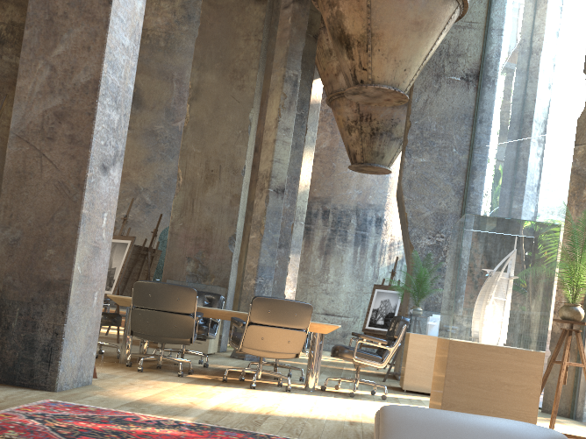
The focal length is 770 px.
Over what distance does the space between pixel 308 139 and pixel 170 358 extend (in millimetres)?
9437

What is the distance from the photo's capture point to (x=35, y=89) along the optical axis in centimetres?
542

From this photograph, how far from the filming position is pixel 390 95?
9.95m

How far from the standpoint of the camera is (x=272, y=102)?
11.7m

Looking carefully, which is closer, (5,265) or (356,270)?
(5,265)

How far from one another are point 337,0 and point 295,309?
4.37m

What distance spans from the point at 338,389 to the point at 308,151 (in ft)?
28.2

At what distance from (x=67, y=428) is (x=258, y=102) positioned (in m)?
9.59

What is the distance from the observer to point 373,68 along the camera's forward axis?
972 centimetres

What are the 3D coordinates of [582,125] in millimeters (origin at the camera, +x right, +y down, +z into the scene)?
(3434, -1098, 9486)

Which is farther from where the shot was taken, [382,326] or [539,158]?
[539,158]

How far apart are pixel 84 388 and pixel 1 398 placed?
40.1 inches

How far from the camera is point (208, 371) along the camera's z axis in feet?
27.7

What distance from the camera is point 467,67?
38.6 feet

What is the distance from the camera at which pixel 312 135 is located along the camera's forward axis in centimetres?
1637

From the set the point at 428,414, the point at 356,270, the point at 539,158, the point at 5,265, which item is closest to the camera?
the point at 428,414

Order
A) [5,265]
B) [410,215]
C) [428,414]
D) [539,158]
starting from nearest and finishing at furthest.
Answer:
[428,414] < [5,265] < [410,215] < [539,158]

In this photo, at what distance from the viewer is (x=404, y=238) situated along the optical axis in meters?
12.3

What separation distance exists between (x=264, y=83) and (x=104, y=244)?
15.2 m

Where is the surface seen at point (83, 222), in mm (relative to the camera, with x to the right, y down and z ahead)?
(-1460, 18, 5327)

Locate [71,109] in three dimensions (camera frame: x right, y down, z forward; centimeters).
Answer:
(-154, -76, 538)

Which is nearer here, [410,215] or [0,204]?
[0,204]

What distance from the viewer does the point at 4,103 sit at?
5.82 metres
